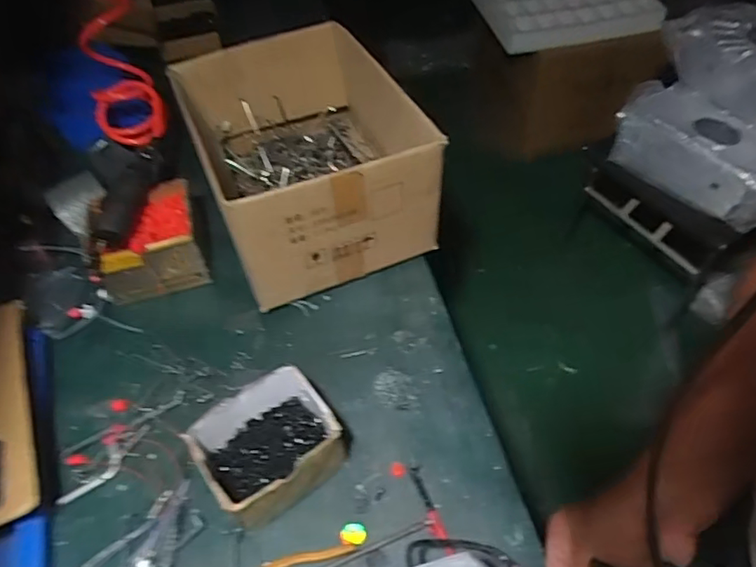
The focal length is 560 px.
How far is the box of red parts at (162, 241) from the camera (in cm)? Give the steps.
Endpoints: (100, 256), (202, 228)
Real span ≈ 16.1 cm
Apparent span = √((202 - 100)² + (256 - 228)²) = 106 px
Distance from the camera = focal length × real span / apparent span = 560 × 16.1 / 106 = 85.1 cm
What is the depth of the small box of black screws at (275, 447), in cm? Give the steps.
Endpoints: (208, 487), (328, 403)
Real span ≈ 16.8 cm
Apparent span = √((328 - 208)² + (487 - 403)²) = 146 px
Distance from the camera = focal length × real span / apparent span = 560 × 16.8 / 146 = 64.4 cm
